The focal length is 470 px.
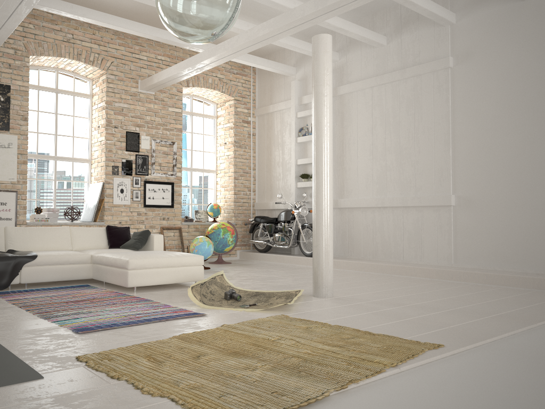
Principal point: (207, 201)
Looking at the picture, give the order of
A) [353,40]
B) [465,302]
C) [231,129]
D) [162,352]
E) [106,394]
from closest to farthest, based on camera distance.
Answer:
1. [106,394]
2. [162,352]
3. [465,302]
4. [353,40]
5. [231,129]

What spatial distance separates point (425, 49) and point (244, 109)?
13.9ft

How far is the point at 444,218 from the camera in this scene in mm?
7723

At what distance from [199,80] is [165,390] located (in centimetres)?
874

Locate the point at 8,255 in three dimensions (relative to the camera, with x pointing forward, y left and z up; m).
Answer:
(5.95, 2.49, -0.67)

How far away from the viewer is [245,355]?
123 inches

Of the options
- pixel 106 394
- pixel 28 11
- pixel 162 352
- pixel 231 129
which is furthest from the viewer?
pixel 231 129

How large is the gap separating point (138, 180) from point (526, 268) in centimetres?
664

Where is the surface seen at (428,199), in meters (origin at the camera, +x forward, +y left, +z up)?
(7.88, -3.67, 0.03)

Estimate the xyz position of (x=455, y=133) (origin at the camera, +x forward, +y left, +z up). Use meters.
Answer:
(7.64, -4.00, 1.11)

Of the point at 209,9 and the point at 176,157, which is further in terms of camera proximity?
the point at 176,157

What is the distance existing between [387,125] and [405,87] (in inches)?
28.5

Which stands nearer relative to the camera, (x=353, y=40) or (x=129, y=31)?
(x=129, y=31)

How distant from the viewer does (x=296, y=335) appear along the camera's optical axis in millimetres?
3678

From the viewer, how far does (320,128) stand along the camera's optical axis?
5.58 metres

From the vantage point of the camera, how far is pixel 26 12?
19.6ft

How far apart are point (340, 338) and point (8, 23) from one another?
5.70 metres

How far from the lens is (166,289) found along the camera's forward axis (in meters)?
6.07

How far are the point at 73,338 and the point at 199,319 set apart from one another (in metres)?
1.18

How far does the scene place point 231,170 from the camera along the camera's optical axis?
433 inches

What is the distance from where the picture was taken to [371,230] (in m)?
8.80

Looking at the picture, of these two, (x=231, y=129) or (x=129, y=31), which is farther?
(x=231, y=129)

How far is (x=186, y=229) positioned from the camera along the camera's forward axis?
397 inches
